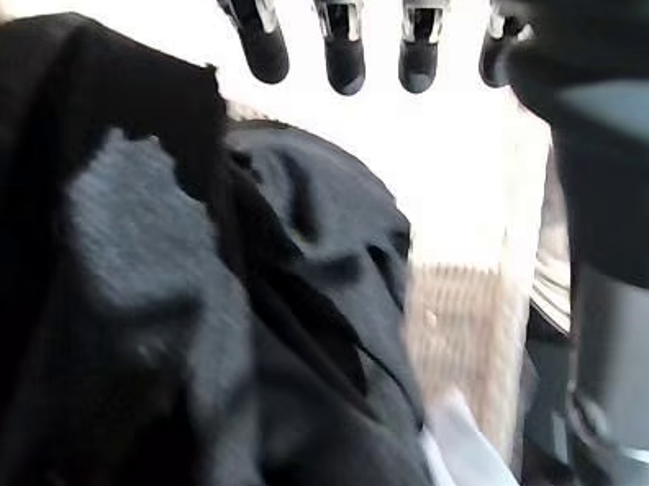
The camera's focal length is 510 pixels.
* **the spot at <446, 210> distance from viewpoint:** 298 millimeters
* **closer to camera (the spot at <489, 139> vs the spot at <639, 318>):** The spot at <639, 318>
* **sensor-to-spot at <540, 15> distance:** 58 millimeters
